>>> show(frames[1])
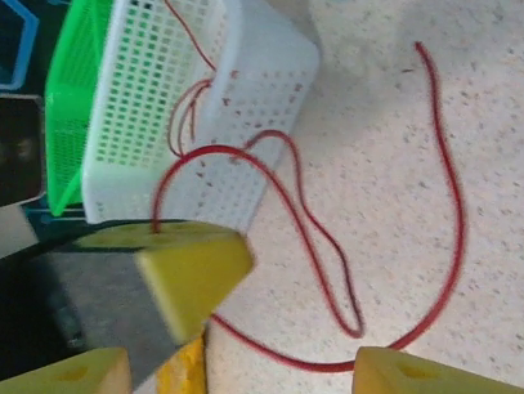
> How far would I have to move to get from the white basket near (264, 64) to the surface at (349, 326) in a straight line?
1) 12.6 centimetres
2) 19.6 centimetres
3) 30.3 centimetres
2)
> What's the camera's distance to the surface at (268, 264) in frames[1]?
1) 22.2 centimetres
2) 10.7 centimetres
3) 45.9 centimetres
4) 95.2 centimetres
3)
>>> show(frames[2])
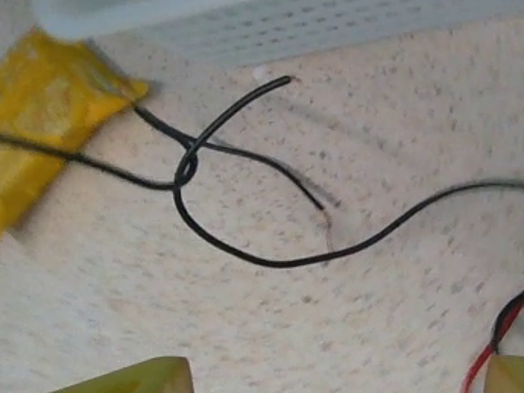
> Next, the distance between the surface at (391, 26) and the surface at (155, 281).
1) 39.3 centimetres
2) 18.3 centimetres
2)
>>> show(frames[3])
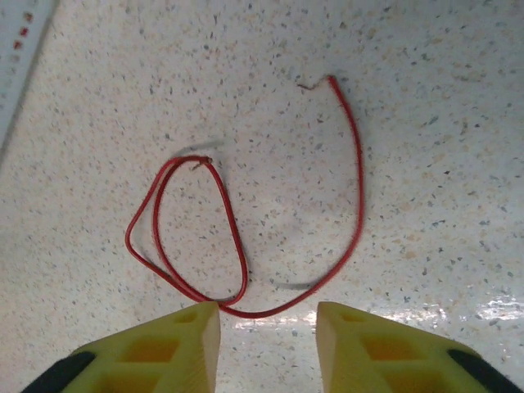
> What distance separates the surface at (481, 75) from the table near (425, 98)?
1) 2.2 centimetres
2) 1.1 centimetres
1)
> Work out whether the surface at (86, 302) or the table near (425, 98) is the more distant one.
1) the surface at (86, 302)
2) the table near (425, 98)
1)
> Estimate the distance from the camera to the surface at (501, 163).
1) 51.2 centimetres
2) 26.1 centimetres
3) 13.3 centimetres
3)
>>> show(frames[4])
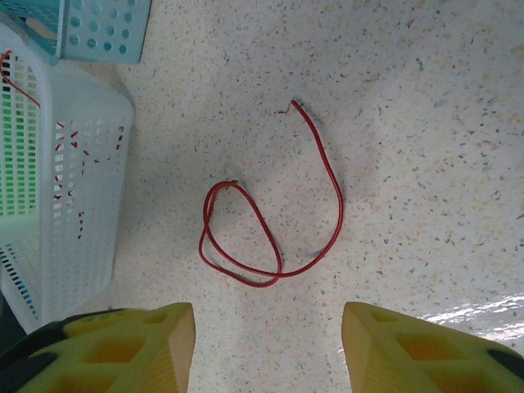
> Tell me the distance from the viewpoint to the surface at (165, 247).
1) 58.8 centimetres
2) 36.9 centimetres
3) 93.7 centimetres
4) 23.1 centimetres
2)
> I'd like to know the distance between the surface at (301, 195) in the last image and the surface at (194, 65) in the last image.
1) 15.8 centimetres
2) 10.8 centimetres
1)
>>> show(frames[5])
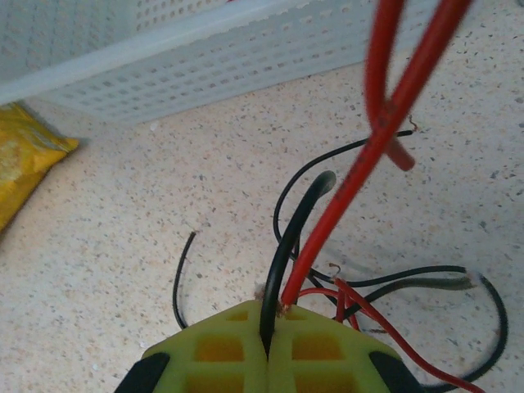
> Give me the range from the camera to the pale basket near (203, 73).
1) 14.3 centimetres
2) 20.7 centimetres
2)
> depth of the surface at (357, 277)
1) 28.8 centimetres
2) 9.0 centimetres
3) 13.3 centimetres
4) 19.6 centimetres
4)
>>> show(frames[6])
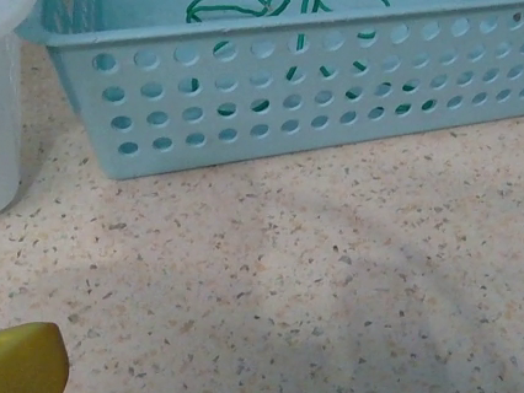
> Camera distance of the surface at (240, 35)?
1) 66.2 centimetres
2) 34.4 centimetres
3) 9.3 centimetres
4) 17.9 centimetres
4)
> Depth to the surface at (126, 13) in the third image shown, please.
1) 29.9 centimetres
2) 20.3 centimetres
2)
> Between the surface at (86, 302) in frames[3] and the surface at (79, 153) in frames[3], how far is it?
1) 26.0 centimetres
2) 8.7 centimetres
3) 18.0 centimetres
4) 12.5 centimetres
4)
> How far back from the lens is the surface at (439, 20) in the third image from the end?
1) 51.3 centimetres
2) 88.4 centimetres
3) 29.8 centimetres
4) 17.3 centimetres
4)
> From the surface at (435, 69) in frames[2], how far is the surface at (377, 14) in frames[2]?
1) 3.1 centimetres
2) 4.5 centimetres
2)
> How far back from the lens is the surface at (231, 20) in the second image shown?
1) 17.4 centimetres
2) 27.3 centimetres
2)
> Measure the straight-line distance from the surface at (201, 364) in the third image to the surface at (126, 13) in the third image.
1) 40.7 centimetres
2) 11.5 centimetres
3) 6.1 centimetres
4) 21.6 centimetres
4)
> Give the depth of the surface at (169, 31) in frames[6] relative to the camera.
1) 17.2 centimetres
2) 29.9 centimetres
1)
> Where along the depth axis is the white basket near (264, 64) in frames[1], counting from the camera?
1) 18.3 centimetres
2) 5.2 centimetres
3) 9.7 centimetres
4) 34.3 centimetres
4)
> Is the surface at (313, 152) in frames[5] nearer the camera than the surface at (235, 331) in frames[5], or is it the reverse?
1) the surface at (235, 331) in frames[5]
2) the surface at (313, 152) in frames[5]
1)
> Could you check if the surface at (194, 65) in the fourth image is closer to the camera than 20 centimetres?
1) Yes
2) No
2)
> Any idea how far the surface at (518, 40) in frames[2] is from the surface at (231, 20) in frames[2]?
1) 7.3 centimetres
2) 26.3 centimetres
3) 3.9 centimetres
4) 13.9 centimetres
4)
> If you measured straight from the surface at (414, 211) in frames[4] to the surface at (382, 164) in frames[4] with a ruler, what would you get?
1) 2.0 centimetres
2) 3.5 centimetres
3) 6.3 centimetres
2)
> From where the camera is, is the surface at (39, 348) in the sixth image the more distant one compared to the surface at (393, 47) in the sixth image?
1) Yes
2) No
2)
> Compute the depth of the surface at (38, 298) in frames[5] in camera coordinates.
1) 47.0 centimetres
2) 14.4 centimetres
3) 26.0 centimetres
3)
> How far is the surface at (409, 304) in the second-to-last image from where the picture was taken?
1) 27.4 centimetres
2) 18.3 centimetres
2)
